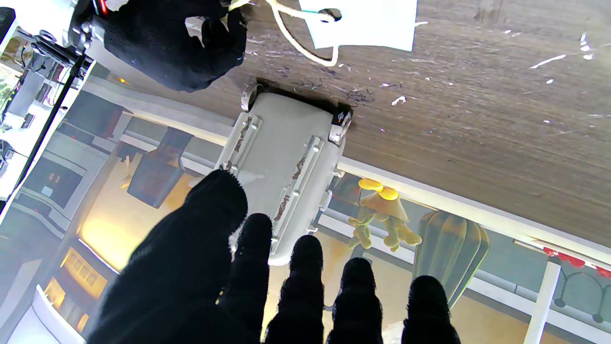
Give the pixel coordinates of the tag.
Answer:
(363,24)

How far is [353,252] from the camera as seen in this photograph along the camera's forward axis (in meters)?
0.550

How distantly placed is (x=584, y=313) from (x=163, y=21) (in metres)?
0.752

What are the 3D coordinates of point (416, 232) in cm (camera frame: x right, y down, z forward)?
(24.6, 9.6, 52.9)

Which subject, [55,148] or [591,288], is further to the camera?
[55,148]

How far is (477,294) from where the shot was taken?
0.483 m

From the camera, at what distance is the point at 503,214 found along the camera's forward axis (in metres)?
0.479

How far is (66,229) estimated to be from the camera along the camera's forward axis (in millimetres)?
875

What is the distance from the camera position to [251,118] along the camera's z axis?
443 millimetres

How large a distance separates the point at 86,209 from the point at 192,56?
35.27 inches

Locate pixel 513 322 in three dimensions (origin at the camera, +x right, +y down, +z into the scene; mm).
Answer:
(389, 245, 459)

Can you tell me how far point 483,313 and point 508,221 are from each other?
17.4cm

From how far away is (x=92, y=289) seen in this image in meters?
0.787

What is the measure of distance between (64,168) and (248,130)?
939 mm

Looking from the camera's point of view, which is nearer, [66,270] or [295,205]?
[295,205]

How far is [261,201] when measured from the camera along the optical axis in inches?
15.97

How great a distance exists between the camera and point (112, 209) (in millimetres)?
853

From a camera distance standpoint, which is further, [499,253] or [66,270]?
[66,270]
